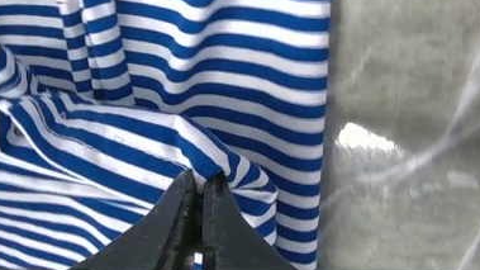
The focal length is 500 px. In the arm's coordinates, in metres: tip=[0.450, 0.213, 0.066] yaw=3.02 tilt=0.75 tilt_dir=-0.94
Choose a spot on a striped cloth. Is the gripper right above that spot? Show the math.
Striped cloth: pixel (117, 61)
Where the gripper would land: (241, 156)
Error right in the picture ≈ -0.065 m
Error up in the picture ≈ 0.022 m
Picture right, in the arm's axes = (cos(yaw), sin(yaw)) = (cos(3.02), sin(3.02)) = (-0.993, 0.121)
Picture up, in the arm's axes = (-sin(yaw), cos(yaw)) = (-0.121, -0.993)
Move = error right × picture right + error up × picture up = -0.065 × (-0.993, 0.121) + 0.022 × (-0.121, -0.993) = (0.062, -0.030) m
Target = tip + move = (0.450, 0.213) + (0.062, -0.030) = (0.512, 0.183) m
Length of the move = √(0.062² + (-0.030)²) = 0.069 m
Lined up (within 0.02 m)? 0.069 ≥ 0.02, so no
